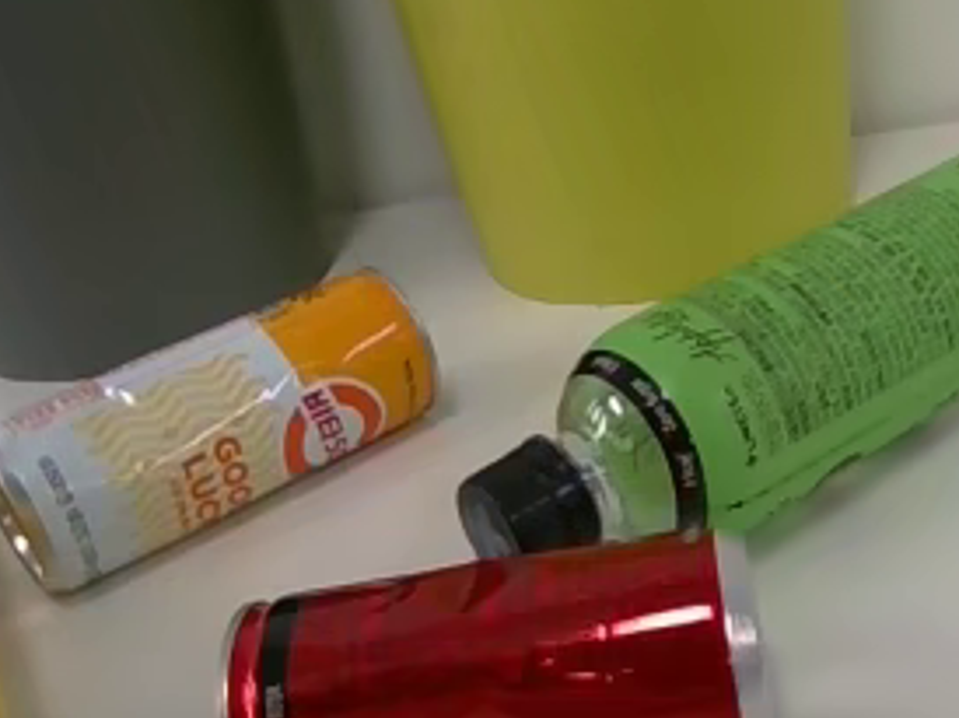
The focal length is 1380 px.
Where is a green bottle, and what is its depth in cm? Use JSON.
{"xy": [743, 397], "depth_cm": 33.4}
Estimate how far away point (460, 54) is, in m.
0.494
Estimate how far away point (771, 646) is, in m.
0.327
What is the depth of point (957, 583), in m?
0.335
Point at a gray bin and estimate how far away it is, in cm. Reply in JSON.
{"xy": [68, 40], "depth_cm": 49.2}
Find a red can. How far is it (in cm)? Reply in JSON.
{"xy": [488, 691], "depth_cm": 25.8}
